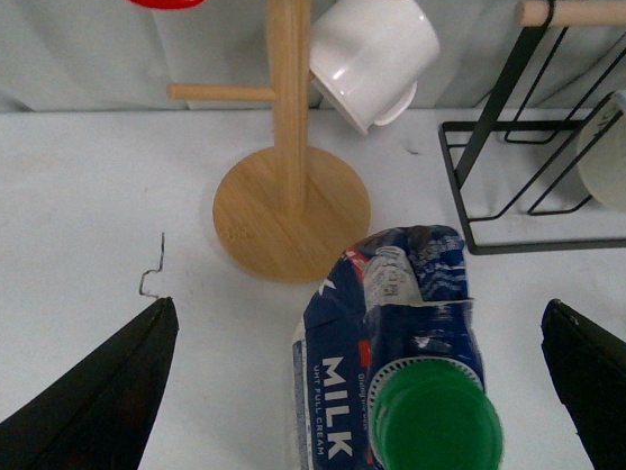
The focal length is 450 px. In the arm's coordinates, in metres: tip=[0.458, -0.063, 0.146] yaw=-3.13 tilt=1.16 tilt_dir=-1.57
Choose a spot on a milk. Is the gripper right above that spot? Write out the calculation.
Milk: pixel (401, 380)
Where the gripper would land: (317, 408)
Error right in the picture ≈ 0.014 m
Error up in the picture ≈ -0.013 m (as if seen from straight overhead; perspective puts the point's pixel above the landing spot)
Picture right, in the arm's axes = (cos(yaw), sin(yaw)) = (cos(-3.13), sin(-3.13)) = (-1.000, -0.012)
Picture up, in the arm's axes = (-sin(yaw), cos(yaw)) = (0.012, -1.000)
Move = error right × picture right + error up × picture up = 0.014 × (-1.000, -0.012) + (-0.013) × (0.012, -1.000) = (-0.014, 0.013) m
Goal = tip + move = (0.458, -0.063) + (-0.014, 0.013) = (0.444, -0.050) m
Length of the move = √((-0.014)² + 0.013²) = 0.019 m
Lined up (within 0.02 m)? 0.019 < 0.02, so yes
